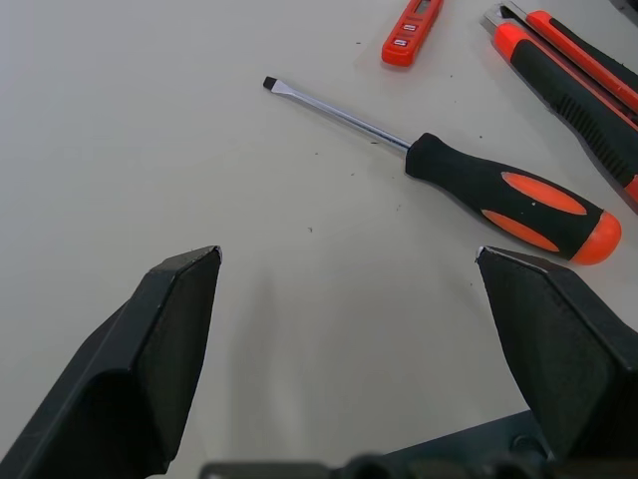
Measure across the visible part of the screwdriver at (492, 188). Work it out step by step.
Real span ≈ 16.7 cm
Edge pixels: (269, 77), (613, 249)
Span in pixels = √((613 - 269)² + (249 - 77)²) = 385 px
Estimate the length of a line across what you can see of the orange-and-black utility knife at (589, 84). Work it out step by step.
Real span ≈ 3.3 cm
Edge pixels: (557, 113), (615, 61)
Span in pixels = √((615 - 557)² + (113 - 61)²) = 78 px
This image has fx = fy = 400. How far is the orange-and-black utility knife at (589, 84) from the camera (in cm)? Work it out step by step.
Distance = focal length · real span / span in pixels = 400 · 3.3 / 78 = 16.9 cm
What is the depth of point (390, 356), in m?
0.136
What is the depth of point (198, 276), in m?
0.084
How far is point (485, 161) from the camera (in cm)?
15.3
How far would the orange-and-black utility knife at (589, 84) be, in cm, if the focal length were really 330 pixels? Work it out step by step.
Distance = focal length · real span / span in pixels = 330 · 3.3 / 78 = 14.0 cm
